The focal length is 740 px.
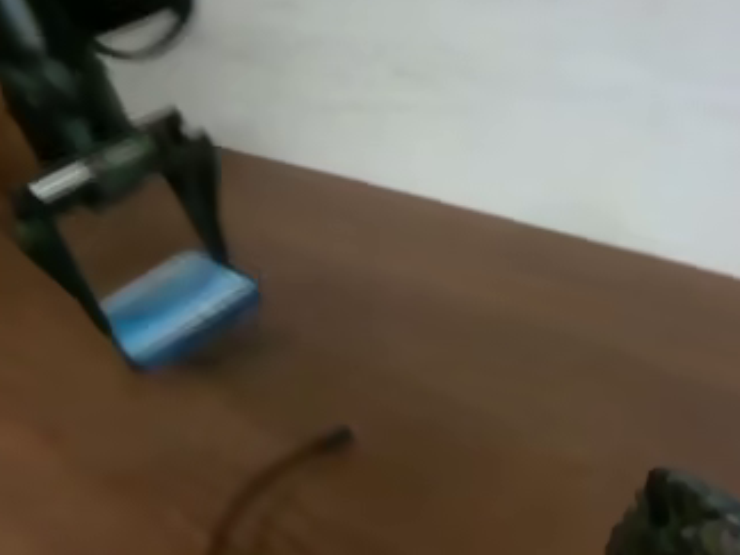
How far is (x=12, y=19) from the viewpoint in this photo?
1.178ft

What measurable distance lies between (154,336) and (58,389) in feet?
0.414

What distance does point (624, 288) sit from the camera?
0.579 meters

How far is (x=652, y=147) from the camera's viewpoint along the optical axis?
597mm

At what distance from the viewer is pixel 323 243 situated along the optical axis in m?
0.641

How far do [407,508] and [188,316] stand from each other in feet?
0.501

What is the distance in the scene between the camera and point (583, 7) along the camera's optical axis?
0.574 m

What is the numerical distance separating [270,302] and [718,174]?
1.146 feet

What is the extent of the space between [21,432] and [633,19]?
20.12 inches

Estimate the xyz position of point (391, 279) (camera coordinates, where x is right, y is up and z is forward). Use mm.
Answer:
(15, -1, 589)

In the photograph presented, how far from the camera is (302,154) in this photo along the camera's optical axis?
792 millimetres

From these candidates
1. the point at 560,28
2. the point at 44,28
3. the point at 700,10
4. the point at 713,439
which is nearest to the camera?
the point at 44,28

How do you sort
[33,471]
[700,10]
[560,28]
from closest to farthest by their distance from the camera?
[33,471] → [700,10] → [560,28]

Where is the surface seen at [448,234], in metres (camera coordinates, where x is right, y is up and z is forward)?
(0.066, 0.039, 0.652)

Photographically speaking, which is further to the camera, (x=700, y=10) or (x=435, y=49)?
(x=435, y=49)

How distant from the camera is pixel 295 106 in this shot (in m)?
0.768

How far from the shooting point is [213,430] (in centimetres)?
44.2

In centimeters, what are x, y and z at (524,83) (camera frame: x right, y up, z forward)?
(12.7, 16.3, 62.6)

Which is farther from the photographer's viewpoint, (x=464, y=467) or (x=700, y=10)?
(x=700, y=10)

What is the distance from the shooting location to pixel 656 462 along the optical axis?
16.85 inches

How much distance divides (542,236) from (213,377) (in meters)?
0.313

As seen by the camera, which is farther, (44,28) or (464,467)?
(464,467)

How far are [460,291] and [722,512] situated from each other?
0.493 metres
